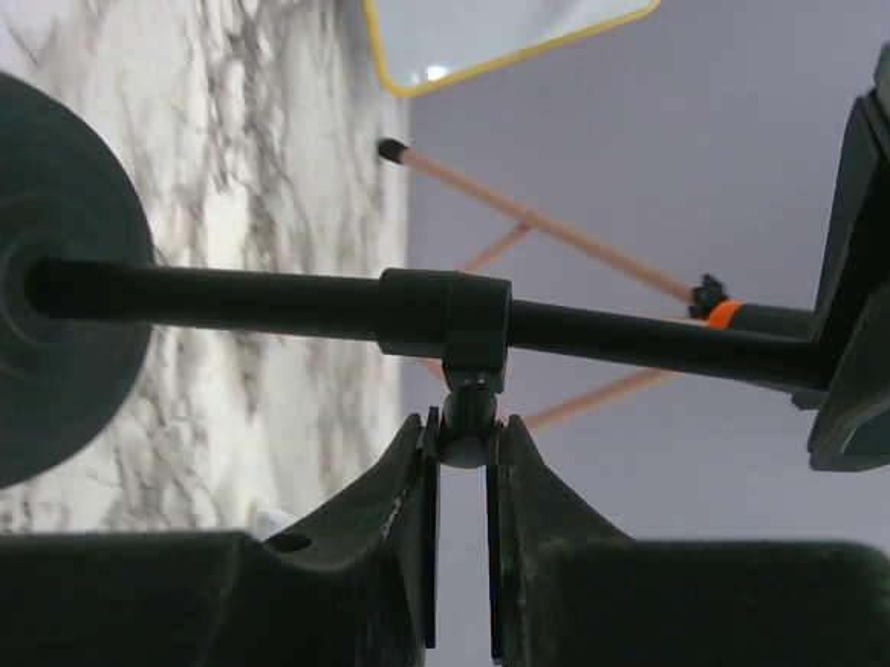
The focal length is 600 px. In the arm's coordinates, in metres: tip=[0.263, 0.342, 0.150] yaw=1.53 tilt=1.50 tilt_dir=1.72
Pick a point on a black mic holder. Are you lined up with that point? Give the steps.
Black mic holder: at (276, 302)
Where the gripper would land, going straight down: (40, 406)
Offset right in the image ≈ 0.010 m
Offset up in the image ≈ 0.029 m
Image right, in the arm's axes = (cos(yaw), sin(yaw)) = (cos(1.53), sin(1.53)) = (0.041, 0.999)
Image up, in the arm's axes = (-sin(yaw), cos(yaw)) = (-0.999, 0.041)
Move = offset right * image right + offset up * image up = 0.010 * (0.041, 0.999) + 0.029 * (-0.999, 0.041) = (-0.029, 0.011) m
Target = tip + move = (0.263, 0.342) + (-0.029, 0.011) = (0.234, 0.353) m
Length of the move = sqrt((-0.029)^2 + 0.011^2) = 0.031 m
Lined up (within 0.02 m)? 0.031 >= 0.02, so no
